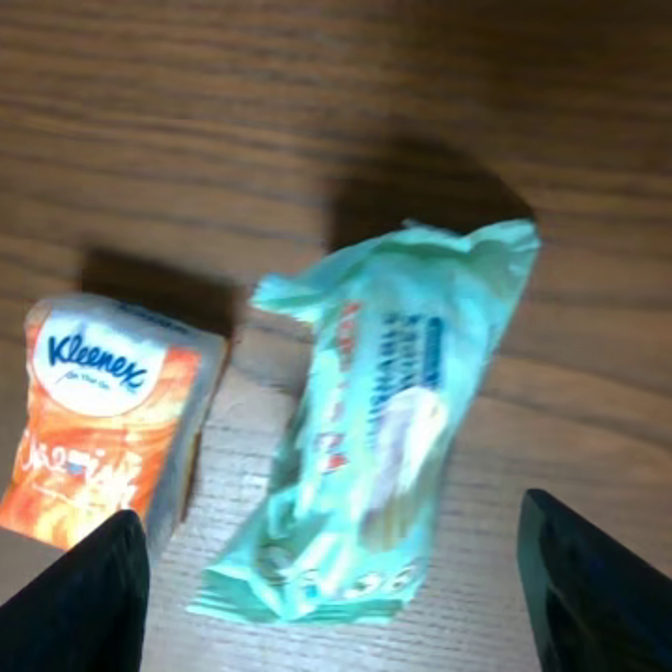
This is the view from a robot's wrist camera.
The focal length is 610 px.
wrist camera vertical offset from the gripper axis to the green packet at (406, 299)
1.9 centimeters up

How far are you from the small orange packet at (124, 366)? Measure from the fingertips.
9.1 centimeters

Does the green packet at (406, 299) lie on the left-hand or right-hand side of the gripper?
Right

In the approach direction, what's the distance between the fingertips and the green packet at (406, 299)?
6.0 centimeters

